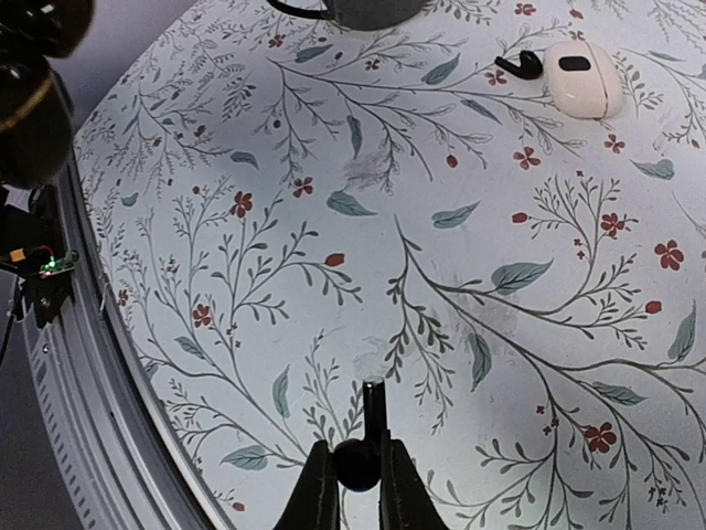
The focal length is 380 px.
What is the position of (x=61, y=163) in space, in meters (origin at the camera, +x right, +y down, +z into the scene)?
(-0.066, -0.022, 0.065)

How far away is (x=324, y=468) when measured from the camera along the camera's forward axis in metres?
0.076

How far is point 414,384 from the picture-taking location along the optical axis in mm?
172

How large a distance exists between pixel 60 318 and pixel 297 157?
0.286m

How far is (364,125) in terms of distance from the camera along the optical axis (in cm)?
22.6

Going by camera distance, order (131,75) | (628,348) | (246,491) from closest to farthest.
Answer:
(628,348) < (246,491) < (131,75)

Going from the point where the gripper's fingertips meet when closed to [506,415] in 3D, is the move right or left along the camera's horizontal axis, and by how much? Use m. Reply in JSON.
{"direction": "right", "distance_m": 0.068}

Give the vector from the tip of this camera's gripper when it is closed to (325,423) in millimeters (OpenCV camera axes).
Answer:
(-16, 29, 86)

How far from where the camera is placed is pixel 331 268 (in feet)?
0.670

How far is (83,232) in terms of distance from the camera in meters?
0.311

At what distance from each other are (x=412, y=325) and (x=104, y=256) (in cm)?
27.3

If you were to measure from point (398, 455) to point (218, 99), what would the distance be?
0.305 meters

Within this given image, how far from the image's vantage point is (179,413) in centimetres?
21.1

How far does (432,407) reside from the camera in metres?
0.165

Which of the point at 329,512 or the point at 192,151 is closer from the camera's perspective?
the point at 329,512

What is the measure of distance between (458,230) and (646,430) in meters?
0.139

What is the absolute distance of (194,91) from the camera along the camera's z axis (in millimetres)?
307

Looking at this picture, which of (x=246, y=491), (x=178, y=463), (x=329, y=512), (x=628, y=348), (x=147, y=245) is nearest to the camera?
(x=329, y=512)

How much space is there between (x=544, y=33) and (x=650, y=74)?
78 millimetres

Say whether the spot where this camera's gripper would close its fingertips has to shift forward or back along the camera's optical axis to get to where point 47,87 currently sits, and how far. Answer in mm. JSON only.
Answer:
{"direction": "back", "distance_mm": 45}

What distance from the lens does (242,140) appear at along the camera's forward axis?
0.260 meters

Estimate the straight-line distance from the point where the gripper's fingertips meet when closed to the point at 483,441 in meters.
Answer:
0.088

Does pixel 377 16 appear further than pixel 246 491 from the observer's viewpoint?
Yes

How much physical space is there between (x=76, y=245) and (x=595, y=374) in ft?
1.410

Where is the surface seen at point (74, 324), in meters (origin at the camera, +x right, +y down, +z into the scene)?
(-0.257, 0.056, 0.277)

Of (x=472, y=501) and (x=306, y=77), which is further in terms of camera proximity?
(x=306, y=77)

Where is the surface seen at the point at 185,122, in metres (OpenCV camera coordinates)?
(-0.149, -0.125, 0.295)
